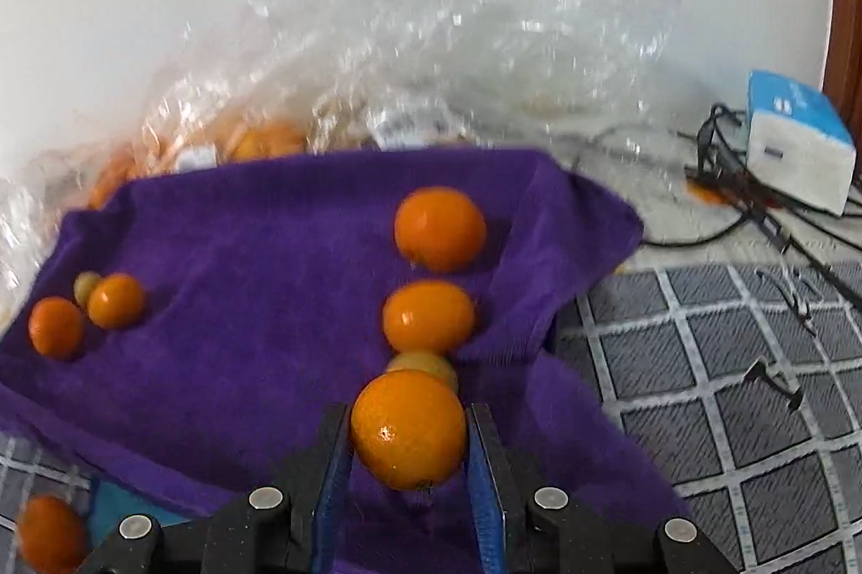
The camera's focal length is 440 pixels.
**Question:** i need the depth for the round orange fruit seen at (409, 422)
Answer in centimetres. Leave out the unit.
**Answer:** 10.2

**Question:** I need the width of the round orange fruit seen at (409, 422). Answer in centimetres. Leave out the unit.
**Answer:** 2.9

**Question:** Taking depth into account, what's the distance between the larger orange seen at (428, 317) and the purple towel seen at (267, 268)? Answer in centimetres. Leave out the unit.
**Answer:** 11.7

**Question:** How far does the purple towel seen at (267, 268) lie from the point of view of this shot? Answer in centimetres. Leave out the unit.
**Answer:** 23.8

